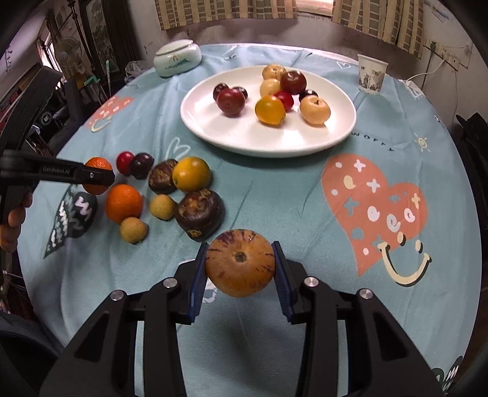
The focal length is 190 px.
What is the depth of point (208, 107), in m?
0.27
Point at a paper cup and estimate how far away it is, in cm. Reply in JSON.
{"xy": [371, 78], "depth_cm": 25.2}
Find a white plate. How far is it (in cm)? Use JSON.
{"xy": [244, 137], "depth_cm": 22.4}
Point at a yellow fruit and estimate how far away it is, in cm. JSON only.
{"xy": [191, 174], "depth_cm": 17.5}
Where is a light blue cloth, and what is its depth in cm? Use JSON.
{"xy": [290, 189], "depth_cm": 18.5}
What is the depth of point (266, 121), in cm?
22.2
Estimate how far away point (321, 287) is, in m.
0.07
